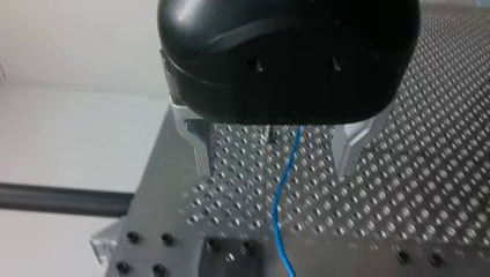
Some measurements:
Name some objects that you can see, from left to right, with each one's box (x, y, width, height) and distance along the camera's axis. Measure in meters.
black metal tube: [0, 184, 134, 33], 0.379 m
black bolt: [126, 231, 14, 14], 0.315 m
black bolt: [161, 233, 12, 13], 0.317 m
black bolt: [206, 239, 14, 14], 0.309 m
black bolt: [240, 241, 14, 14], 0.307 m
black bolt: [395, 250, 15, 14], 0.316 m
black bolt: [429, 253, 15, 15], 0.319 m

